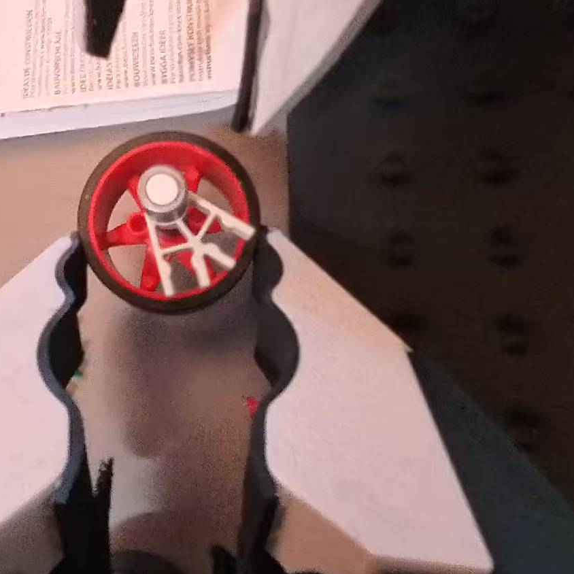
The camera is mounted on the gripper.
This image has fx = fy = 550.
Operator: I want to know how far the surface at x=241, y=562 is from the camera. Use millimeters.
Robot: 143
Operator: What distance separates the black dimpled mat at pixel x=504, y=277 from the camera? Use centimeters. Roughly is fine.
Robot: 15
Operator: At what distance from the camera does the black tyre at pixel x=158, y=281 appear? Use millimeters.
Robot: 127
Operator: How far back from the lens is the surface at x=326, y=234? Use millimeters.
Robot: 148
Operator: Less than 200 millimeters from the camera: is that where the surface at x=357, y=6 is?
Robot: yes
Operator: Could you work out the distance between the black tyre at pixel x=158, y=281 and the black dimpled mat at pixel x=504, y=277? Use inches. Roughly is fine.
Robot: 3
